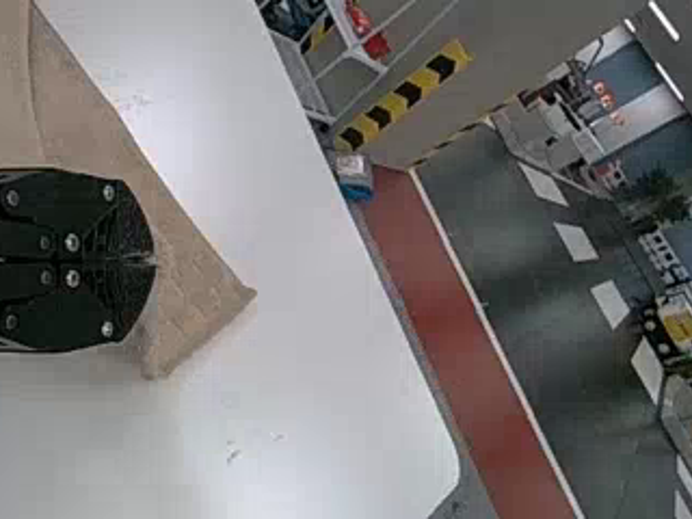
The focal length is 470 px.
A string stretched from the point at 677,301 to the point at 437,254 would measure 21.3 feet.
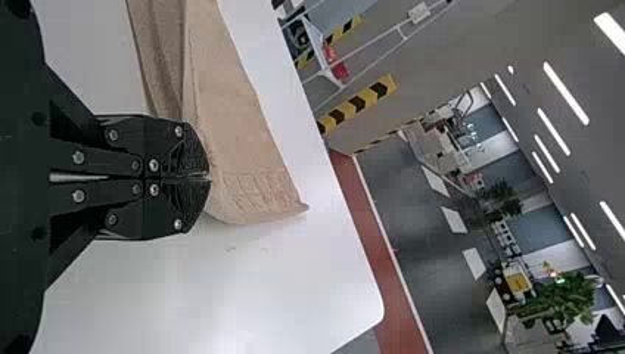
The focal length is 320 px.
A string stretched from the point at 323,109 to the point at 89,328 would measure 7.9 feet.
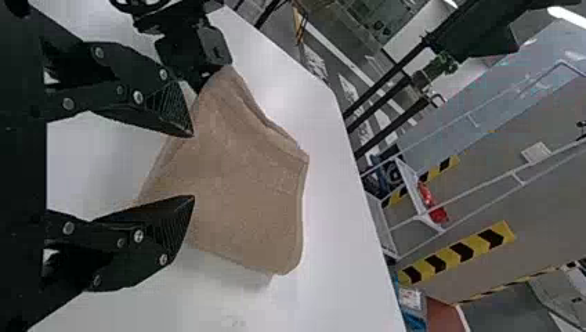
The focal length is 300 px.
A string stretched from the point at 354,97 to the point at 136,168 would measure 14.1 feet.
